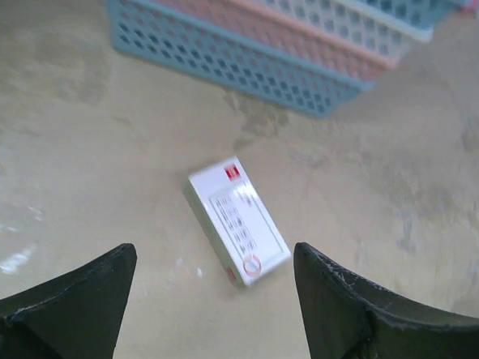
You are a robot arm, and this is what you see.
Q: How far do the arm's fingertips sit from the blue basket seen at 151,32 in cm?
A: 24.9 cm
Q: The pink basket seen at 254,20: how far in front of the fingers, along the direction the hand points in cm?
A: 21.8 cm
Q: how far in front of the tool tip is the small white box seen at 247,242, along the approach
[cm]
A: 8.3 cm
Q: From the jaws, how far left or right is the small white box seen at 247,242 in cm?
A: 2.4 cm right
Q: Quick one: lateral offset from the jaws to the pink basket seen at 254,20 in cm?
A: 3.1 cm right
